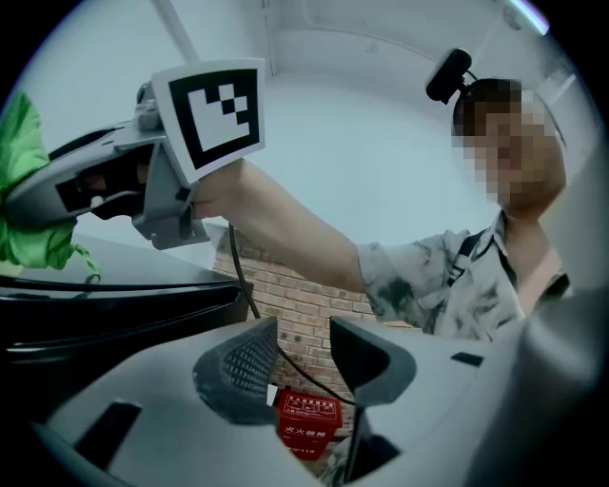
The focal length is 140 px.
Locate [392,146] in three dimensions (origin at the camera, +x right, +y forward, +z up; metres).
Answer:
(0.565, 0.729, 0.633)

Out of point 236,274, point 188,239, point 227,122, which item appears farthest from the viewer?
point 236,274

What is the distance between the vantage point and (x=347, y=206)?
2.174 ft

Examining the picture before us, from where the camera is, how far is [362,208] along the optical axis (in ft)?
2.163

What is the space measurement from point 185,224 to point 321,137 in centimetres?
91.8

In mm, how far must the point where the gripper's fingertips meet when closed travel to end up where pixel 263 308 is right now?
731

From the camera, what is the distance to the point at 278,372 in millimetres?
658

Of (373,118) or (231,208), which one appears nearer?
(231,208)

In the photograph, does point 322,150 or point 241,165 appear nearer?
point 241,165

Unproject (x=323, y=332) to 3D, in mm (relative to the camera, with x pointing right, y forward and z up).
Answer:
(100, 698, -476)

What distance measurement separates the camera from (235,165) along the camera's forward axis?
0.378 feet

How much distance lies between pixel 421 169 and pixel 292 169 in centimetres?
79.9

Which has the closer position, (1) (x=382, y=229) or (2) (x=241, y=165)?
(2) (x=241, y=165)

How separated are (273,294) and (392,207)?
777 mm

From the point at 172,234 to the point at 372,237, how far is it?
2.263 feet

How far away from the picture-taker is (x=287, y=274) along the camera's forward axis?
30.12 inches

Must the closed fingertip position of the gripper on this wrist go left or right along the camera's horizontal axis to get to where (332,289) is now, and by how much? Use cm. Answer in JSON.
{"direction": "right", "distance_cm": 14.2}

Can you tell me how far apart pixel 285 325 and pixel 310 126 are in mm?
1212

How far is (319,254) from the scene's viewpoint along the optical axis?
16.5 cm

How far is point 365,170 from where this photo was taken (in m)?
0.697

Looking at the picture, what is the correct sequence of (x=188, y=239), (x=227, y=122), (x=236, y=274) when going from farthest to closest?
1. (x=236, y=274)
2. (x=188, y=239)
3. (x=227, y=122)

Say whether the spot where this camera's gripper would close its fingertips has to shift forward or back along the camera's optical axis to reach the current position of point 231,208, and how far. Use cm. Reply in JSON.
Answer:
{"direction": "forward", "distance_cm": 2.6}

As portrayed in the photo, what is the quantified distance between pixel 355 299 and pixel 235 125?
820 mm

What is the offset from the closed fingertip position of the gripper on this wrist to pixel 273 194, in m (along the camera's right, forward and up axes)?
(-0.040, 0.034, 0.106)

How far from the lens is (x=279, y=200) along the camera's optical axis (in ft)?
0.486

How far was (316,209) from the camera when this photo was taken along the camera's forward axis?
66.4 centimetres

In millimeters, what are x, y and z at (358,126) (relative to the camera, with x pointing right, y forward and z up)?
(356, 762, 780)
